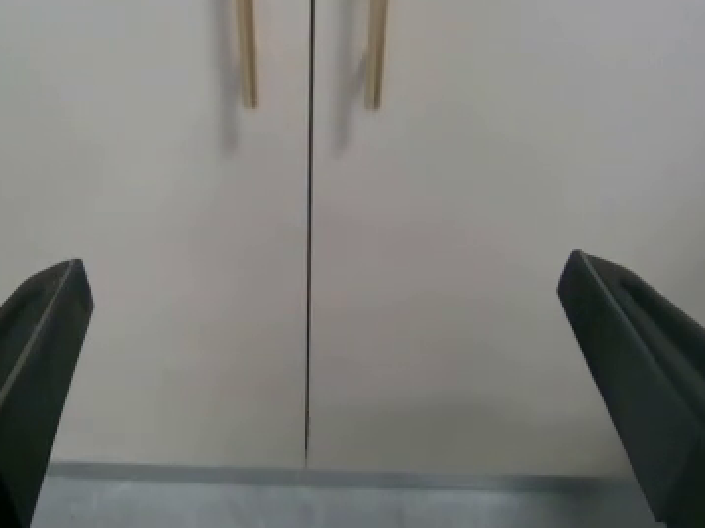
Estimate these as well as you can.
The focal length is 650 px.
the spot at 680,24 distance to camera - 0.45m
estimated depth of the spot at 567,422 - 0.70m
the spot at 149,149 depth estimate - 0.48m
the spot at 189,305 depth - 0.57m
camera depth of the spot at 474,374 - 0.65m
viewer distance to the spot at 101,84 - 0.44m
